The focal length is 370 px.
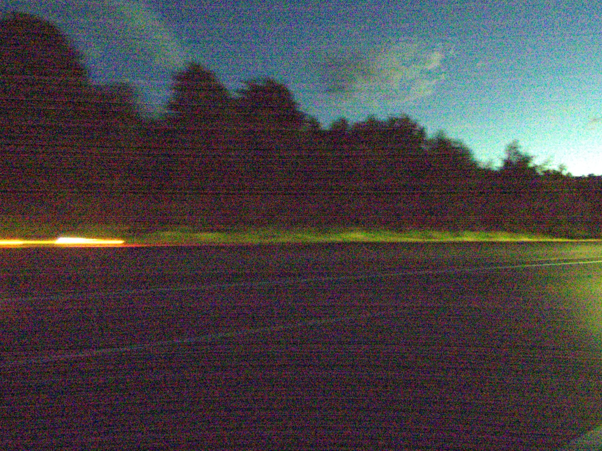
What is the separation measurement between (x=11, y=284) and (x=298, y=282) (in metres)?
6.15

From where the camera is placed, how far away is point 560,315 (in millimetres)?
6459

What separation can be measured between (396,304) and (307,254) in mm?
4587

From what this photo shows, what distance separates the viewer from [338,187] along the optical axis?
38496mm

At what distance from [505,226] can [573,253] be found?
37.0 meters

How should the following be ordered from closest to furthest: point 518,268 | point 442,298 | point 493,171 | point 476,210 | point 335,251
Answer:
point 442,298, point 335,251, point 518,268, point 476,210, point 493,171

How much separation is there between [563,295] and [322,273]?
6.09 m

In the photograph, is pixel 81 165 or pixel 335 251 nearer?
pixel 335 251

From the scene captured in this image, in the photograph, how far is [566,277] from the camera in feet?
37.9

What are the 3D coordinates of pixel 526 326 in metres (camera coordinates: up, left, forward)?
(-1.51, -3.52, 5.70)

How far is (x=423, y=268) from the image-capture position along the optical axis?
42.3 feet

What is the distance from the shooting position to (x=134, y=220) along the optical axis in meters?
30.4

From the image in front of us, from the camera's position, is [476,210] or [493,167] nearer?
[476,210]

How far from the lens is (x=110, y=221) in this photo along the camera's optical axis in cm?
2949

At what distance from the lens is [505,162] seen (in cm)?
5454

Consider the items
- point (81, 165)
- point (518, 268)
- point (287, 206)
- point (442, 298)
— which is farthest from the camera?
point (287, 206)

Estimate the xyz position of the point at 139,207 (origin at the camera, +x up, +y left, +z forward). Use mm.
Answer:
(1347, 12777, 29648)

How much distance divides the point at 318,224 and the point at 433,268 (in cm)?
2507

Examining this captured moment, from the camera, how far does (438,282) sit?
9997 millimetres

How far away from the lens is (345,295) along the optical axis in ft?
25.8

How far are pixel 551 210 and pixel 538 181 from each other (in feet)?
28.8

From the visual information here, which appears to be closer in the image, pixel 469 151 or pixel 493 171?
pixel 469 151

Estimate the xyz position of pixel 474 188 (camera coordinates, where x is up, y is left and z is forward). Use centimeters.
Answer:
(469, -2263, 4800)
